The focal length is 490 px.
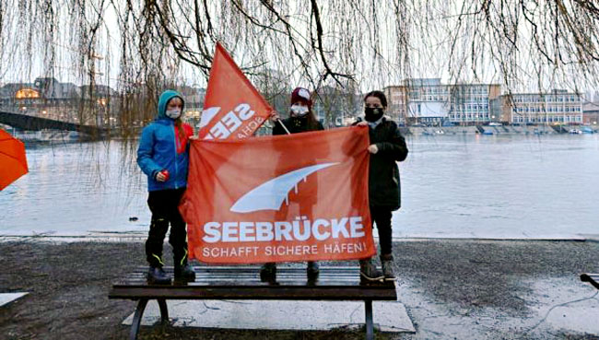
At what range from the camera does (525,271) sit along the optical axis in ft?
18.5

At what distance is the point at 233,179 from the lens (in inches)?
144

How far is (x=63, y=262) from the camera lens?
6.34 m

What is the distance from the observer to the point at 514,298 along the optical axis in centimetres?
470

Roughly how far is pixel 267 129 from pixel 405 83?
1444 millimetres

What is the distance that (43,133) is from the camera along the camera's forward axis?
4.91 m

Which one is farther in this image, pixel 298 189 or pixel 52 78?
pixel 52 78

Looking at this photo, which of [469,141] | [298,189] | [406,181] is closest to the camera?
[298,189]

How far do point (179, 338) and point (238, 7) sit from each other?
114 inches

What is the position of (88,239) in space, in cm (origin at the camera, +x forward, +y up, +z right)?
(773, -108, -331)

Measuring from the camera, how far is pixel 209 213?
11.9ft

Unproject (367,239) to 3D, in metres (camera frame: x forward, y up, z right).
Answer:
(3.54, -0.50, 0.49)

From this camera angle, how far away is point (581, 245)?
6914mm

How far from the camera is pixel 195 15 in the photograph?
15.3ft

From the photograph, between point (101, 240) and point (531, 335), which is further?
point (101, 240)

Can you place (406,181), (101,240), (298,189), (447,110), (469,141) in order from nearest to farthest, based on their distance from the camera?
(298,189), (447,110), (101,240), (406,181), (469,141)

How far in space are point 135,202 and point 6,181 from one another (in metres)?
8.67

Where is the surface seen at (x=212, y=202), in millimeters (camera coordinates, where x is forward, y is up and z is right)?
(3639, -238, -642)

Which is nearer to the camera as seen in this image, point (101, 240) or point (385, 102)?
point (385, 102)

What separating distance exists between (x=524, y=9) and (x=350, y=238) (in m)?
2.35

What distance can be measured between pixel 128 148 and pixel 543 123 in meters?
3.94

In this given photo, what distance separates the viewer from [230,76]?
404cm

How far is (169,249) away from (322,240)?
4.06 metres
